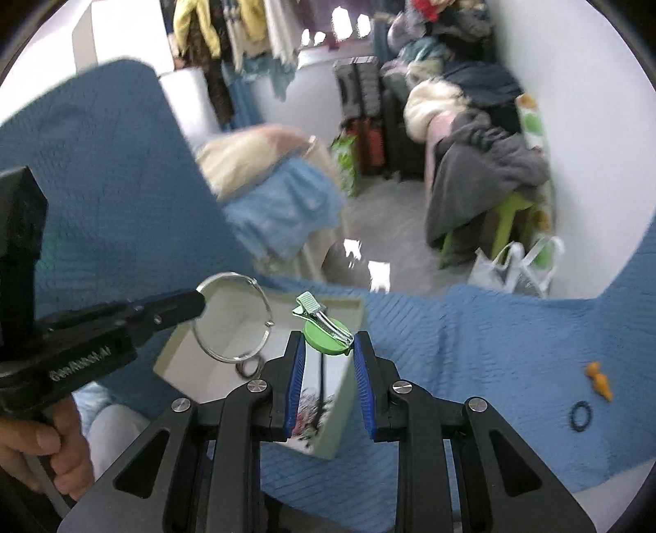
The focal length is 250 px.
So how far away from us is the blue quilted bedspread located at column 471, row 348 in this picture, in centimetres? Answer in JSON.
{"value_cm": 30.8}
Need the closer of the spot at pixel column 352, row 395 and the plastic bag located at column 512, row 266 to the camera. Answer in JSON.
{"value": "spot at pixel column 352, row 395"}
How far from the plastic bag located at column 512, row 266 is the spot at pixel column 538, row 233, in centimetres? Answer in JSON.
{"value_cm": 38.3}
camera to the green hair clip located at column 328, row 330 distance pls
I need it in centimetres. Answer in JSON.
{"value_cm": 12.5}
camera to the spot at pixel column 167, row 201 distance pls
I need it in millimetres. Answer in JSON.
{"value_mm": 302}
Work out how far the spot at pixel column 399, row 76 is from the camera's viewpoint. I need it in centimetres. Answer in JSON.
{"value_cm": 107.7}
